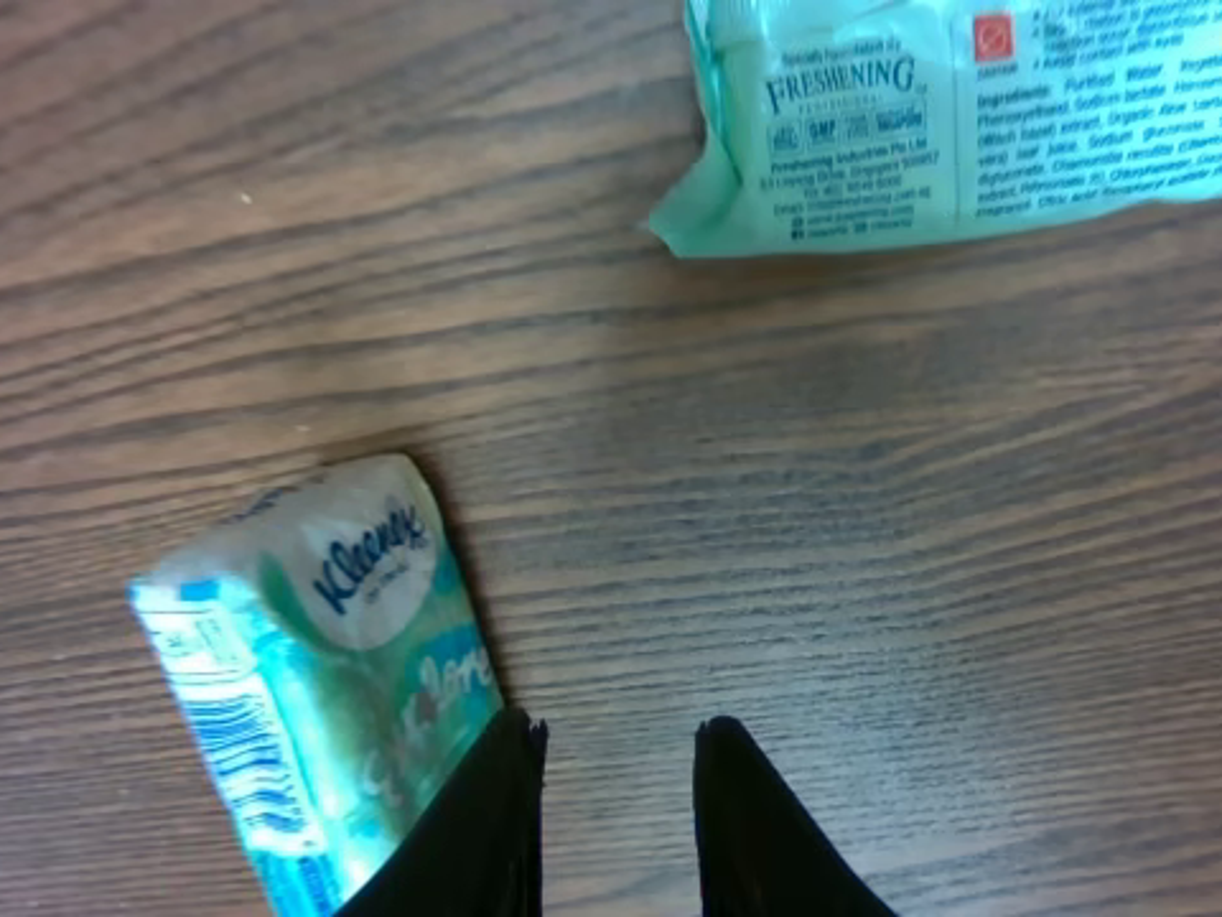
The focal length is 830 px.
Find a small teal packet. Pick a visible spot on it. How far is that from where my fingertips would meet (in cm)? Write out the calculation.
Where the fingertips would meet: at (640, 758), depth ≈ 9.5 cm
Small teal packet: at (306, 612), depth ≈ 12.0 cm
Forward = object depth - fingertip depth = 12.0 - 9.5 = 2.5 cm
Right of the fingertips ≈ -4.9 cm
Down from the fingertips ≈ -1.2 cm
Straight-line distance = √(forward² + right² + down²) = √(2.5² + (-4.9)² + (-1.2)²) = 5.6 cm
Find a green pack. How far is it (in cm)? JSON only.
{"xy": [922, 123], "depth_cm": 10.9}
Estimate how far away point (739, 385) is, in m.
0.15
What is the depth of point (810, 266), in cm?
14.1
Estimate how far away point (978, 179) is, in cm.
11.1
